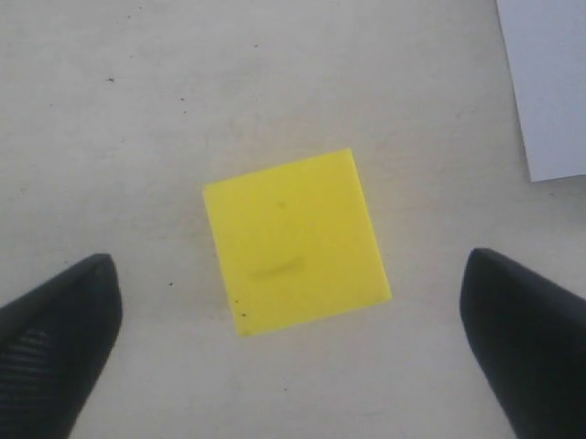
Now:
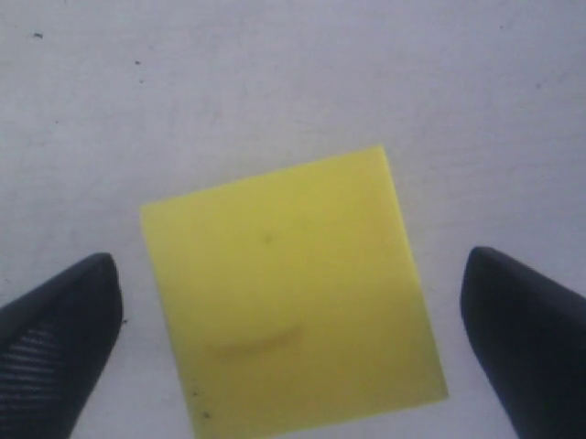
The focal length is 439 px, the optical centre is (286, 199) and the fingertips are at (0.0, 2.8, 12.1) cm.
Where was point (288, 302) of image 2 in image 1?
[294, 244]
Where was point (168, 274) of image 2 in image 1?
[220, 228]
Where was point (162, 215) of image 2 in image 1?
[217, 191]
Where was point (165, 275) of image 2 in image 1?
[219, 228]
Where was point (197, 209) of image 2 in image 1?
[239, 187]
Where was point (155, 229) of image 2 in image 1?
[213, 199]
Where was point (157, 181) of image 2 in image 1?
[197, 179]
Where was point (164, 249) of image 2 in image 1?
[218, 212]
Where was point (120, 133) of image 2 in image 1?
[171, 146]
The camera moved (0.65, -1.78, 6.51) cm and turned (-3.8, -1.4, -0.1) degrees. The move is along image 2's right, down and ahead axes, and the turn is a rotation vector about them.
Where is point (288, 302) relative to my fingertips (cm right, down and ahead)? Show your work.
Match in image 1: (294, 244)
Lens distortion: small
Corrected for the turn = (294, 244) rotated by (3.8, 1.4, 0.1) degrees = (305, 215)
Shift in y = 215 − 302 = -87 px
Pixels from centre = 215 − 199 = 16 px
Depth = (focal length × move down − pixels from centre × move ahead) ÷ shift = (439 × (-1.78) − 16 × 6.51) ÷ (-87) = (-781.42 − 104.16) ÷ (-87) = -885.58 ÷ (-87) = 10.2 cm
Right of the camera = (x − centre x) × depth ÷ focal length = (288 − 286) × 10.2 ÷ 439 = 0.0 cm
Down from the camera = (y − centre y) × depth ÷ focal length = (302 − 199) × 10.2 ÷ 439 = 2.4 cm
From the fingertips = (right, down, depth) − fingertips = (0.0, 2.4, 10.2) − (0.0, 2.8, 12.1) = (0.0, -0.4, -1.9) cm
Is that point where the fingertips would close? maybe
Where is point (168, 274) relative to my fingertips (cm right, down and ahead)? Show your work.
Match in image 1: (220, 228)
Lens distortion: small
Corrected for the turn = (220, 228) rotated by (3.8, 1.4, 0.1) degrees = (231, 199)
Shift in y = 199 − 274 = -75 px
Pixels from centre = 199 − 199 = 0 px
Depth = (focal length × move down − pixels from centre × move ahead) ÷ shift = (439 × (-1.78) − 0 × 6.51) ÷ (-75) = (-781.42 − 0) ÷ (-75) = -781.42 ÷ (-75) = 10.4 cm
Right of the camera = (x − centre x) × depth ÷ focal length = (168 − 286) × 10.4 ÷ 439 = -2.8 cm
Down from the camera = (y − centre y) × depth ÷ focal length = (274 − 199) × 10.4 ÷ 439 = 1.8 cm
From the fingertips = (right, down, depth) − fingertips = (-2.8, 1.8, 10.4) − (0.0, 2.8, 12.1) = (-2.8, -1.0, -1.7) cm
Is that point where the fingertips would close? maybe
